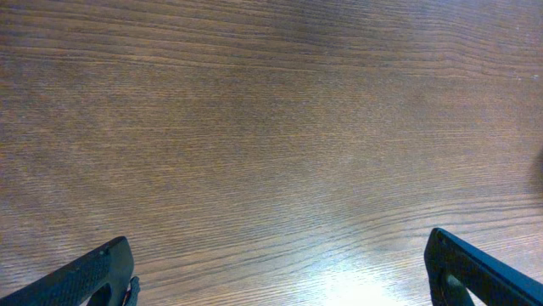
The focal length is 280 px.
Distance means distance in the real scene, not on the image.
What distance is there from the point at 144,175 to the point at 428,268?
181 mm

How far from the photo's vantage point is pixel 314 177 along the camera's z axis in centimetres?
23.8

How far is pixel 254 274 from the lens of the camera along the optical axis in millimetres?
226

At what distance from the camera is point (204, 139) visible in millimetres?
209

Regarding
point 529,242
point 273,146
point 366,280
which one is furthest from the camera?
point 529,242

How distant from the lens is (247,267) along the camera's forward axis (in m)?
0.224

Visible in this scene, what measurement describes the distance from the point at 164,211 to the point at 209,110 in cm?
8.2

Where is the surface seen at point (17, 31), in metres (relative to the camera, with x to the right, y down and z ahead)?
(-0.161, -0.077, 0.173)

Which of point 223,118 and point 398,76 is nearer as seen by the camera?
point 223,118

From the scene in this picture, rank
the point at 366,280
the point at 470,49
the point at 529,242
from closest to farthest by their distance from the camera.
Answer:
1. the point at 366,280
2. the point at 470,49
3. the point at 529,242

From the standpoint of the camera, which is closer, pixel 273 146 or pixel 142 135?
pixel 142 135

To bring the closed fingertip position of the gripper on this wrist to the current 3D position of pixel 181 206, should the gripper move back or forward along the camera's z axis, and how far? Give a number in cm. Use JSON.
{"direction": "forward", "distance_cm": 11.1}

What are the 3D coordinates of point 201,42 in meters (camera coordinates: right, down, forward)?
(-0.053, -0.083, 0.206)

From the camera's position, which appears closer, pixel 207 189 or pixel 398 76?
pixel 207 189

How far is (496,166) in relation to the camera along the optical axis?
12.00 inches

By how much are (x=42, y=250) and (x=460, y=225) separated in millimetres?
370

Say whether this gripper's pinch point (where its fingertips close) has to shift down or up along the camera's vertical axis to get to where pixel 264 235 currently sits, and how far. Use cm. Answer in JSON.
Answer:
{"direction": "down", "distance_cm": 3.3}

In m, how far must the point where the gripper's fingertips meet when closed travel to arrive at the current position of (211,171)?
0.127

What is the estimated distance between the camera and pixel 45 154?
7.06 inches

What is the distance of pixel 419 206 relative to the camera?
27.5 centimetres

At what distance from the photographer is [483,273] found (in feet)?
0.218

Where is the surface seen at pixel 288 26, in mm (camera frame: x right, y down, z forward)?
(13, -104, 226)

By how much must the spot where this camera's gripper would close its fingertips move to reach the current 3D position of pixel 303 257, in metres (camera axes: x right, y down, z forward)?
(0.028, 0.056, 0.143)

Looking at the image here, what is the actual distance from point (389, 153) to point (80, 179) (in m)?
0.255

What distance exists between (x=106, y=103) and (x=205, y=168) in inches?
3.21

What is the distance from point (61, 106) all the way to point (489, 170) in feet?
1.322

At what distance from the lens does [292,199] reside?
0.763 ft
